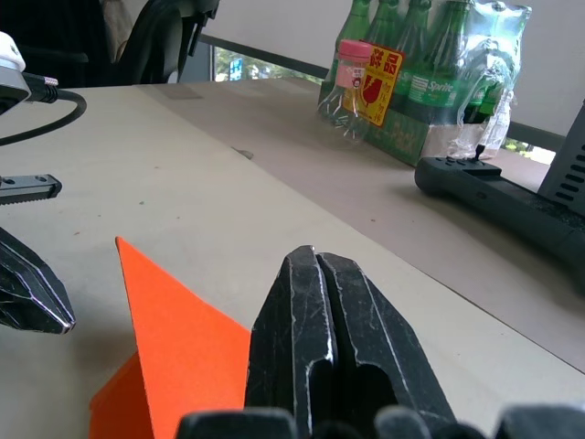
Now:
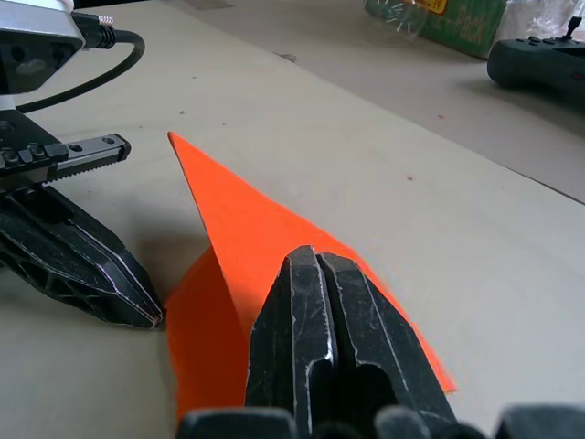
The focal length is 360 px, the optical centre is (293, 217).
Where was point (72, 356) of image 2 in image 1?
out of view
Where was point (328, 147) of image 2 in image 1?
[271, 247]
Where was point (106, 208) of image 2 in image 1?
hidden
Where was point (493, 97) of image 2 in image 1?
[419, 204]
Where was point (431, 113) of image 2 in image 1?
[365, 217]
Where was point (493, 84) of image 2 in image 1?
[420, 192]
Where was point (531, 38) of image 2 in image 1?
[448, 158]
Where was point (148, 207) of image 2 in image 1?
[96, 300]
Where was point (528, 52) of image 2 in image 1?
[444, 171]
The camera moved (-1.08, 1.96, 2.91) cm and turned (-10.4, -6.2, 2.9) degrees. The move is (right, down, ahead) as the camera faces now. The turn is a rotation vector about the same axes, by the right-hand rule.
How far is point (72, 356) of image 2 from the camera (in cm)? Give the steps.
In image 1: out of view, so can't triangulate
Depth by eye ≈ 13.2 cm
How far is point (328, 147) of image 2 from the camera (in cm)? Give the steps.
In image 1: (271, 247)
Lens distortion: small
Corrected for the turn = (271, 247) rotated by (10.4, 6.2, -2.9) degrees = (310, 182)
Disparity in y = 182 − 147 = 35 px
Pixels from centre = 182 − 217 = -35 px
Depth = (focal length × move down − pixels from centre × move ahead) ÷ disparity = (360 × 1.96 − (-35) × 2.91) ÷ 35 = (705.6 − (-101.85)) ÷ 35 = 807.45 ÷ 35 = 23.1 cm
